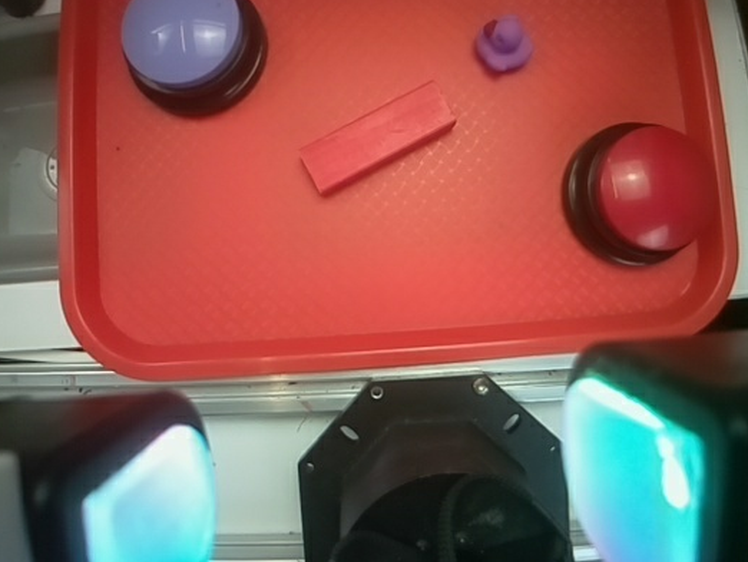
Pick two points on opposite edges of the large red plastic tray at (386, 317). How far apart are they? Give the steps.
Actual size ≈ 40.2 cm
Edge pixels: (61, 144), (721, 119)
Size in pixels = √((721 − 61)² + (144 − 119)²) = 660 px
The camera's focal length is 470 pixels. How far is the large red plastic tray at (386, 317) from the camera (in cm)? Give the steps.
Distance from the camera = focal length × actual size ÷ size in pixels = 470 × 40.2 ÷ 660 = 28.6 cm
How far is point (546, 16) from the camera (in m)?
0.294
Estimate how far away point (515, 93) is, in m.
0.292
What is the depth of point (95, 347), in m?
0.269
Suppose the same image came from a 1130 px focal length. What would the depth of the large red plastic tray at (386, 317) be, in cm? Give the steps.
Distance from the camera = focal length × actual size ÷ size in pixels = 1130 × 40.2 ÷ 660 = 68.8 cm
